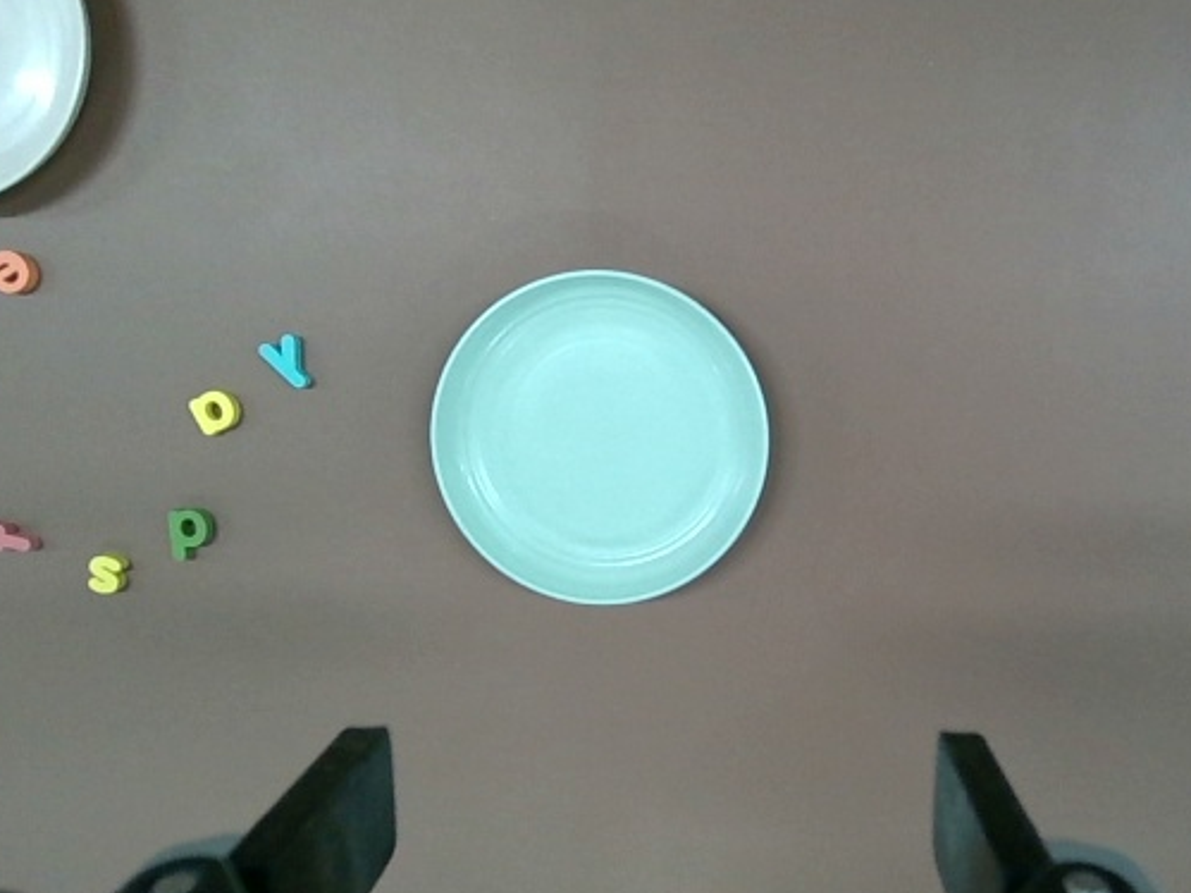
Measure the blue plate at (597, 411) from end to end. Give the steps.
Actual size ≈ 19.9 cm
Endpoints: (430, 436), (767, 436)
Size in the image = 767 - 430 = 337 px
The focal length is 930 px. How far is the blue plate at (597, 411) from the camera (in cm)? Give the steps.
Depth = focal length · actual size / size in the image = 930 · 19.9 / 337 = 54.9 cm
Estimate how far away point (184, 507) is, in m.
0.58
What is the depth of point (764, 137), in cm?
54.3
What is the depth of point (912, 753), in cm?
59.0
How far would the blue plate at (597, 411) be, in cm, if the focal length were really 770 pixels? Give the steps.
Depth = focal length · actual size / size in the image = 770 · 19.9 / 337 = 45.5 cm
